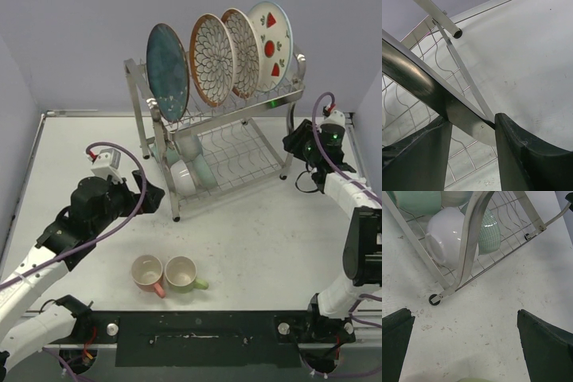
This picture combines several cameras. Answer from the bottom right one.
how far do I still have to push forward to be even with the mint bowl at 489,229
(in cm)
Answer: 21.5 cm
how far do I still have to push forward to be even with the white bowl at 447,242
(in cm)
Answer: 15.9 cm
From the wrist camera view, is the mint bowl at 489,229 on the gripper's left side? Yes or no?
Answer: no
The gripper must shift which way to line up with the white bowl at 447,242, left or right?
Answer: left
